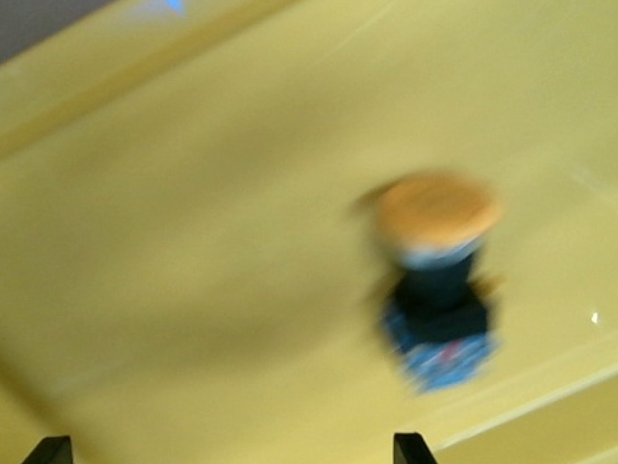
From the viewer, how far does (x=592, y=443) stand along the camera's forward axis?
254 millimetres

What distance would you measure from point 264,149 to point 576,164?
0.117 metres

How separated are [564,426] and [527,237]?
105mm

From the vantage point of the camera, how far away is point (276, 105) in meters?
0.174

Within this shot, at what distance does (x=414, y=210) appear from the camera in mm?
185

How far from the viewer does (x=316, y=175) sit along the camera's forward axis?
18.9 cm

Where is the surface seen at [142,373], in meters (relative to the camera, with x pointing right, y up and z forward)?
(-0.068, -0.057, 0.214)

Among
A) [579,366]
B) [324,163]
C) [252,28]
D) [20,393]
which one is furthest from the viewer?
[579,366]

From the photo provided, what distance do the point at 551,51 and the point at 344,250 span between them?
0.315 feet

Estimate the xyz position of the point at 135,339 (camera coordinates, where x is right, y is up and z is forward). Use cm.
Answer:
(-6.8, -4.2, 20.6)

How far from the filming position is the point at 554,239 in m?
0.222

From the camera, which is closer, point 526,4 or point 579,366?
point 526,4

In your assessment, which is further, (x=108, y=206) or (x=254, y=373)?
(x=254, y=373)

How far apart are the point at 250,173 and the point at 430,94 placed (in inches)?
2.57

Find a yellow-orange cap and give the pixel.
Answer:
[437,209]

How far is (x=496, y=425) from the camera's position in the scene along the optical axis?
10.57 inches

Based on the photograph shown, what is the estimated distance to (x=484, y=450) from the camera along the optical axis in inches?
10.42

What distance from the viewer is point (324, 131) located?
0.596 ft
